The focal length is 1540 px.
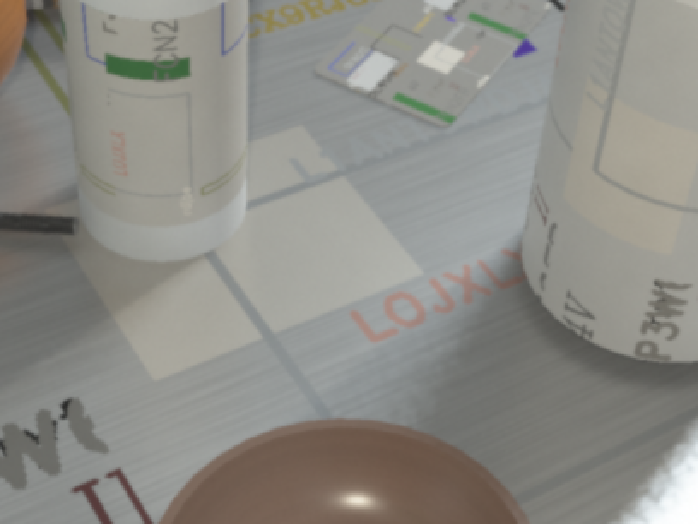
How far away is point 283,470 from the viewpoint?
40.6cm

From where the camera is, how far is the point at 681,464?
43.2 centimetres

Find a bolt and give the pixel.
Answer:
(5, 221)

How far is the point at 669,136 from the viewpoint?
1.282 ft

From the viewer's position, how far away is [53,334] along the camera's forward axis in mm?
454

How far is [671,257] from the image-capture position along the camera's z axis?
16.50 inches

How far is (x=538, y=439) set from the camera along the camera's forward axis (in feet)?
1.430

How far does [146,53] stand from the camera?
41.9cm
